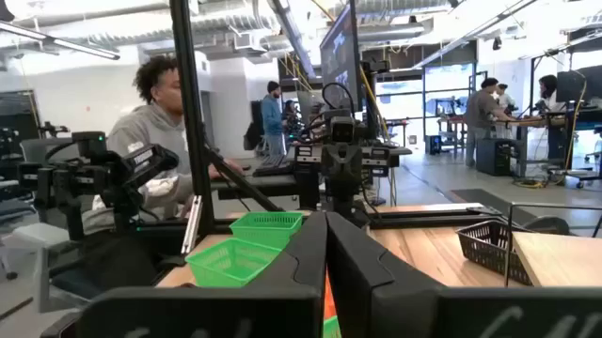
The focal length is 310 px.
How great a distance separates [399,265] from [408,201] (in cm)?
329.4

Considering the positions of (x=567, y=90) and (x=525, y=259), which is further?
(x=567, y=90)

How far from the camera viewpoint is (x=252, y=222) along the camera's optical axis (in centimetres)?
78.0

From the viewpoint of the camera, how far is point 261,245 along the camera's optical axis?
0.571 m

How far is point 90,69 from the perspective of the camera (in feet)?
14.596

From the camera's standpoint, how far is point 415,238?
681mm

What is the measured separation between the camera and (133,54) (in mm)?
4551

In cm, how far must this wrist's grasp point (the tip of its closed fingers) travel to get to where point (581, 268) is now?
27.5

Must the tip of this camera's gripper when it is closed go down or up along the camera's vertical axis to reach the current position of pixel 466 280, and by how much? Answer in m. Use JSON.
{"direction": "down", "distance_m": 0.163}

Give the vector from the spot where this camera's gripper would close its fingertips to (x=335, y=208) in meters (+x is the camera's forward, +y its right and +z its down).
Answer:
(0.640, 0.076, 0.074)

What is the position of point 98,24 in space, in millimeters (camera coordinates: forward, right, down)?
(4026, -2665, -1940)

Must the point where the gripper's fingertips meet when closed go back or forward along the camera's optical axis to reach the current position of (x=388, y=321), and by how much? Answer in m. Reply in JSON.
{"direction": "back", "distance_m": 0.056}

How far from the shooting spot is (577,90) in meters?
3.424

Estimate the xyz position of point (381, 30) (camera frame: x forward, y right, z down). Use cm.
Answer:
(434.0, 116.0, -199.9)

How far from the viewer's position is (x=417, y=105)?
16.149 ft

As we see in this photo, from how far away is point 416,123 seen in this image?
16.234 feet

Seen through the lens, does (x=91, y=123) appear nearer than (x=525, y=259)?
No

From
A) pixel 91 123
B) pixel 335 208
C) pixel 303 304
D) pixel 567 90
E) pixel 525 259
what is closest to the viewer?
pixel 303 304

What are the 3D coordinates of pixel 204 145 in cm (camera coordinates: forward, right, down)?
(76.9, -23.8, -6.5)

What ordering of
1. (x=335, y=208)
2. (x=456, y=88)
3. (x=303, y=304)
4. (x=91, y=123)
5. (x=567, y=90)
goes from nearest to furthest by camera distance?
(x=303, y=304)
(x=335, y=208)
(x=567, y=90)
(x=91, y=123)
(x=456, y=88)

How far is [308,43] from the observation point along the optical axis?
15.180 ft

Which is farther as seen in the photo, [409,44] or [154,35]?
[409,44]

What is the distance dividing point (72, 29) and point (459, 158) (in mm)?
6080

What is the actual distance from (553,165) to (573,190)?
0.553m

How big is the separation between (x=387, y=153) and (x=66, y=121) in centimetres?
524.2

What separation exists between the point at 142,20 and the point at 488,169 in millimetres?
5018

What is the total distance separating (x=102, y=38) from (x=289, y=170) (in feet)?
14.751
